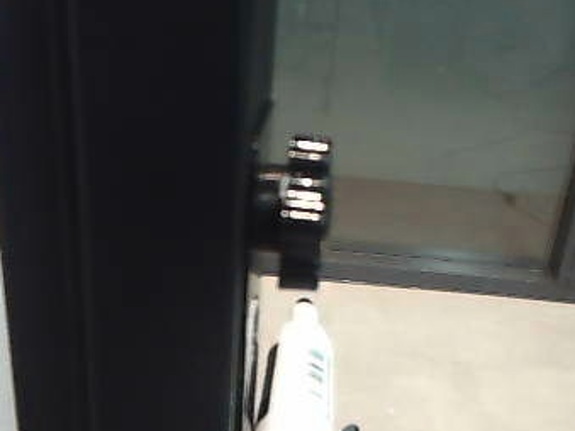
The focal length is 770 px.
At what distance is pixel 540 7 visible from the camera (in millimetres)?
1657

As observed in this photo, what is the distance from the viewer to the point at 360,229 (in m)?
1.904

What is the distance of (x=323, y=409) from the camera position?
0.147 m

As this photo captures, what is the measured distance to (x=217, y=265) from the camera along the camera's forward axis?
98mm

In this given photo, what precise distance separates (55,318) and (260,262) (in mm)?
31

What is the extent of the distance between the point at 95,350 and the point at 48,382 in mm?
17

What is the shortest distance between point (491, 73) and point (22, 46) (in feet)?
5.648

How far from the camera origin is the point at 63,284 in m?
0.106

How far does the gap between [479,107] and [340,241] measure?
0.460 metres

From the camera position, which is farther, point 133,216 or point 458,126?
point 458,126

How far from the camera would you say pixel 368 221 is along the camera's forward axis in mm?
1893

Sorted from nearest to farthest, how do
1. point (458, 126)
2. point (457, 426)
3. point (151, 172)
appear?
1. point (151, 172)
2. point (457, 426)
3. point (458, 126)

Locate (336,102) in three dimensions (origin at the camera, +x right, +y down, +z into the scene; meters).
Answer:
(0.112, -0.257, 1.778)

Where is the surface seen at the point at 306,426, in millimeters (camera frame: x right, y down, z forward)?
(3, 38, 138)

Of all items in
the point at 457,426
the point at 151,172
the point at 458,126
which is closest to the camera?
the point at 151,172

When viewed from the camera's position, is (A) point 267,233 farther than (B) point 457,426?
No

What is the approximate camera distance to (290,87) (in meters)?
1.774

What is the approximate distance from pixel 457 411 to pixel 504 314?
43.5 cm

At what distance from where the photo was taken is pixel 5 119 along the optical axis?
10.1 centimetres

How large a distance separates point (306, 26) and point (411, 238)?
57.0cm

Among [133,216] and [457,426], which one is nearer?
[133,216]

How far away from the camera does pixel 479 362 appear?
1.645m

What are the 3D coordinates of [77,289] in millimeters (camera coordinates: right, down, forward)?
(-28, 10, 104)
